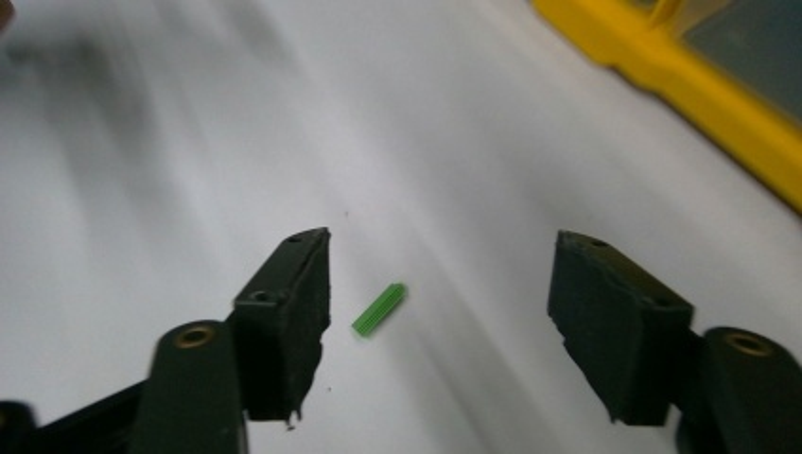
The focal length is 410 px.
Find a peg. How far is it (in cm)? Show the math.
Position in the image: (379, 309)
Endpoints: (356, 333), (404, 285)
Size in pixels = √((404 - 356)² + (333 - 285)²) = 68 px
Physical size ≈ 2.7 cm
Depth = focal length · physical size / size in pixels = 410 · 2.7 / 68 = 16.3 cm
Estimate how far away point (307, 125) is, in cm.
20.8
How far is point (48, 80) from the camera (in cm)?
24.2
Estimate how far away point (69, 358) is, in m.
0.172
